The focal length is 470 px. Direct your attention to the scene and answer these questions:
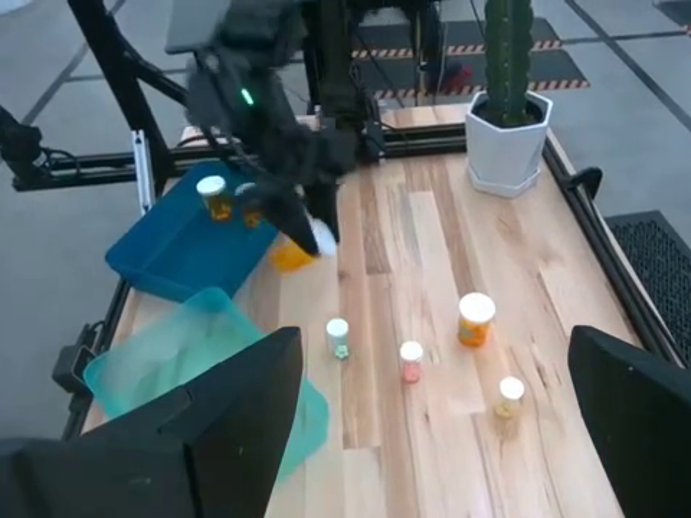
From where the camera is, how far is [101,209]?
7.438ft

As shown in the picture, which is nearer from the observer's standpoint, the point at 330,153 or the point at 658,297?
the point at 330,153

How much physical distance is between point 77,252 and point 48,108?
1.297 metres

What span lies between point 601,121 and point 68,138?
2.940 meters

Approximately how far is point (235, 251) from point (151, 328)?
205mm

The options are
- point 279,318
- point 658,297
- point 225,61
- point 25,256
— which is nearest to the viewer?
point 225,61

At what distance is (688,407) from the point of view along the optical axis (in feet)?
0.199

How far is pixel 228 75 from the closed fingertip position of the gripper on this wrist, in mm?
412

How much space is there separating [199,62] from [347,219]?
15.96 inches

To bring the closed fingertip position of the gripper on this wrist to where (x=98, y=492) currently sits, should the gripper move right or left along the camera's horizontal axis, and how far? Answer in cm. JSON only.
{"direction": "left", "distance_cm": 4.6}

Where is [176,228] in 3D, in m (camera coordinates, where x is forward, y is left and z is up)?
(0.818, 0.285, 0.053)

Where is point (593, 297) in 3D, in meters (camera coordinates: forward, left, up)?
(0.654, -0.366, -0.056)

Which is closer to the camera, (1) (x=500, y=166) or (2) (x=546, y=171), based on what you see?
(1) (x=500, y=166)

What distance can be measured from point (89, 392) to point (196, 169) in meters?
0.395

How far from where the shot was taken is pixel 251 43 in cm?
50.0

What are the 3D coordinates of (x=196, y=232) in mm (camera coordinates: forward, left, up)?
(827, 254, 46)

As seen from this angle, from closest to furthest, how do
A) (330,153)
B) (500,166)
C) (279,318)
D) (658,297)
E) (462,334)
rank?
(330,153) < (462,334) < (279,318) < (500,166) < (658,297)

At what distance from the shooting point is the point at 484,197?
82.5 centimetres

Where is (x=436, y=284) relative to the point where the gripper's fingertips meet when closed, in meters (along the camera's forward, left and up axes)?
(0.594, -0.120, -0.020)

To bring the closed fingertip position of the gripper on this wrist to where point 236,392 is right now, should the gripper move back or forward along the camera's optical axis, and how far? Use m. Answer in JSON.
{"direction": "back", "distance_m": 0.031}

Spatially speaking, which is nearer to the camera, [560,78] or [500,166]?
[500,166]

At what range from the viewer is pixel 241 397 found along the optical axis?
0.078m

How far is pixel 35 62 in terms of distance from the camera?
3.309 m

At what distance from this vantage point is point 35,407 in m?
1.596

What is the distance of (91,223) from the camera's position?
220.1 centimetres

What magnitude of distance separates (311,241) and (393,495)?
298mm

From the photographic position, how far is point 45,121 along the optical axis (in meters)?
2.759
